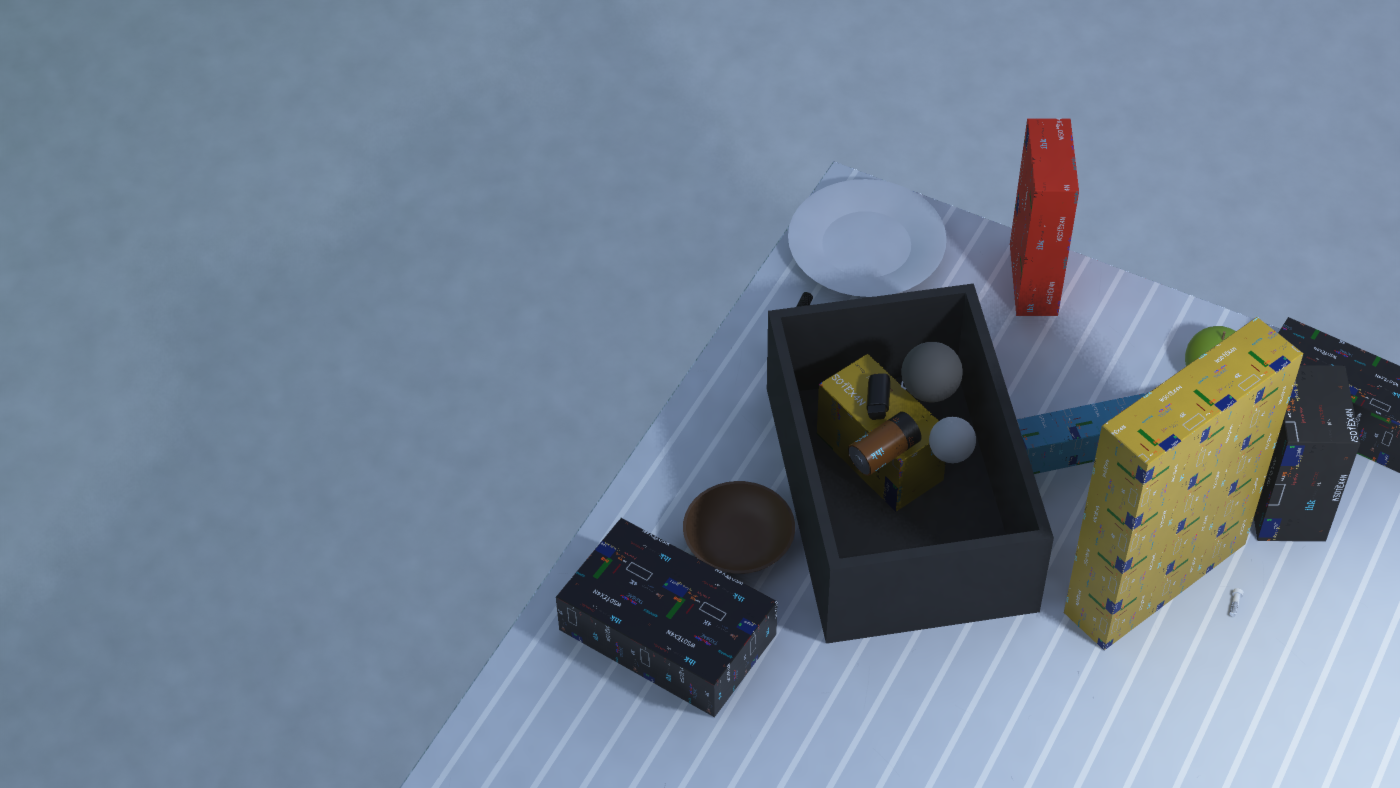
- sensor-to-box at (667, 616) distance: 2.07 m.
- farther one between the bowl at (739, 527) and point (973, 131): Point (973, 131).
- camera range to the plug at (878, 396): 2.17 m.
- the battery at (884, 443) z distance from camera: 2.12 m.
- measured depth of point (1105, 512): 1.98 m.
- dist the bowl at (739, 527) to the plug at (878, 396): 0.18 m.
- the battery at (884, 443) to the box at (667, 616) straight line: 0.25 m.
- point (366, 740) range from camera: 2.79 m.
